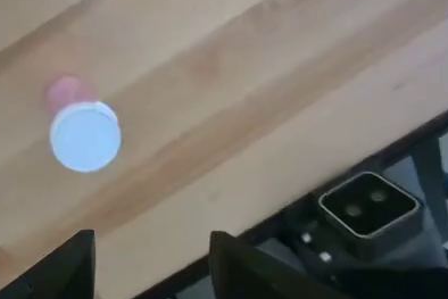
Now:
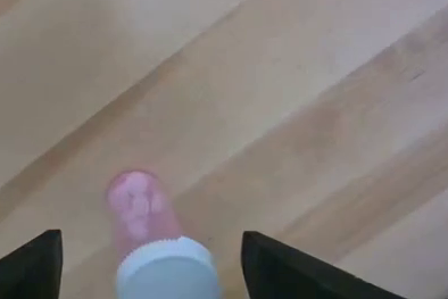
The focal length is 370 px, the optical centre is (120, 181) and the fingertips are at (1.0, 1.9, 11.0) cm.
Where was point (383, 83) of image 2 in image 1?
[253, 31]
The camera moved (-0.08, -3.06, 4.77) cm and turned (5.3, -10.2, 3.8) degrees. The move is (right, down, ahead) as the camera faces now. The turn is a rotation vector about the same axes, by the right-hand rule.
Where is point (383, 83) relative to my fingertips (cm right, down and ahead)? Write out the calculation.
Match in image 1: (253, 31)
Lens distortion: small
Corrected for the turn = (253, 31) rotated by (-5.3, 10.2, -3.8) degrees = (317, 48)
Disparity in x = 317 - 383 = -66 px
Pixels from centre = 317 - 120 = 197 px
Depth = (focal length * move right - pixels from centre * move ahead) / disparity = (370 * (-0.08) - 197 * 4.77) / (-66) = (-29.6 - 939.69) / (-66) = -969.29 / (-66) = 14.7 cm
Right of the camera ≈ 10.6 cm
Down from the camera ≈ -4.0 cm
From the fingertips = (right, down, depth) - fingertips = (10.6, -4.0, 14.7) - (1.0, 1.9, 11.0) = (9.6, -5.9, 3.7) cm
If I closed now, would that point be between the fingertips? no
